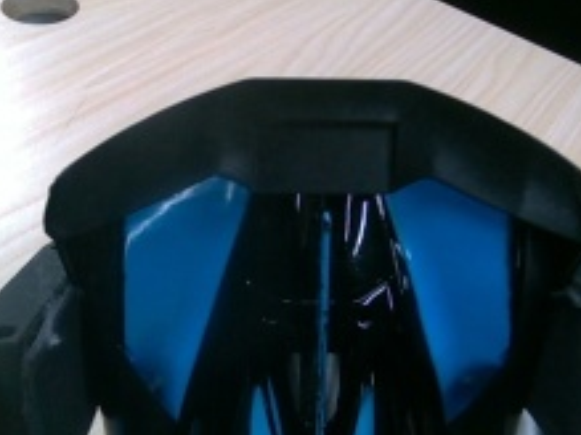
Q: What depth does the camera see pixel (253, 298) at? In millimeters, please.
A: ~77 millimeters.
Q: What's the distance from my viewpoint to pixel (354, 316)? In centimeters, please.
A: ~7.7 centimeters.
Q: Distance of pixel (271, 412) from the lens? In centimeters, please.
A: ~7.9 centimeters.
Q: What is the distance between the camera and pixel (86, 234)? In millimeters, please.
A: ~73 millimeters.
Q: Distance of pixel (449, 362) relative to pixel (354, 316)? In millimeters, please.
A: ~14 millimeters.
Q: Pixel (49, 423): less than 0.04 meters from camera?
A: No.
